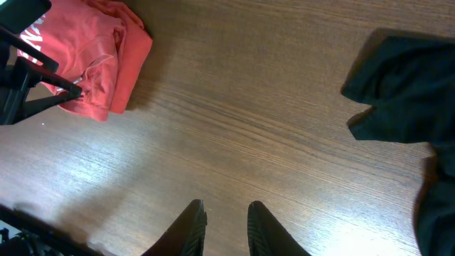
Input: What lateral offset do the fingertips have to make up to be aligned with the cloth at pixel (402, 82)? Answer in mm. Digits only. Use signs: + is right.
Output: +203
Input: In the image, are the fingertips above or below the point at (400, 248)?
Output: above
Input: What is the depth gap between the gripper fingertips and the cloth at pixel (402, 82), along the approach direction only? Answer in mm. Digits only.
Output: 191
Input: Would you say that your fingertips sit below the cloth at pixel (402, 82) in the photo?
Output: yes
